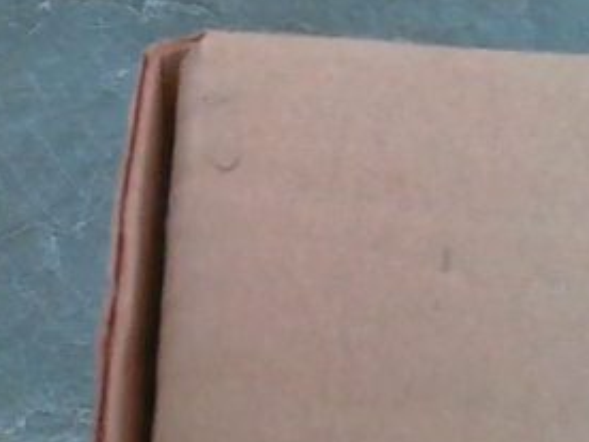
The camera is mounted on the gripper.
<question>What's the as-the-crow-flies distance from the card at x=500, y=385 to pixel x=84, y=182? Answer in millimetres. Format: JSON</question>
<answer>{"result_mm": 261}</answer>
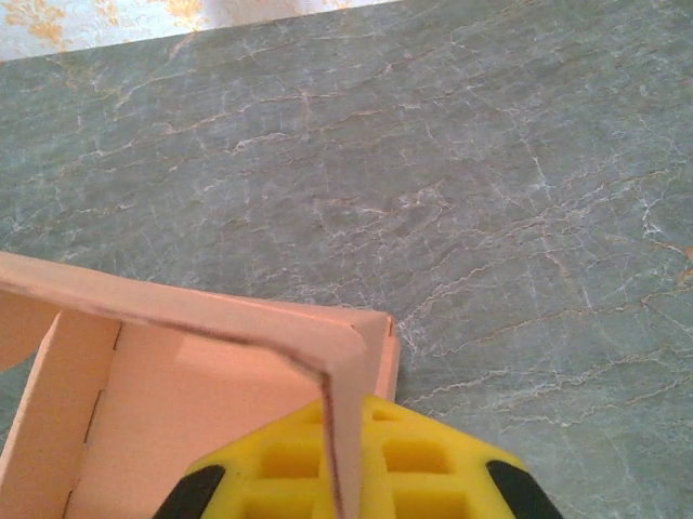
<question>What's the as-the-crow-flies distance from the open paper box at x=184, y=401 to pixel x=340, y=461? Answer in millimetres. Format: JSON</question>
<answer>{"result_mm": 179}</answer>
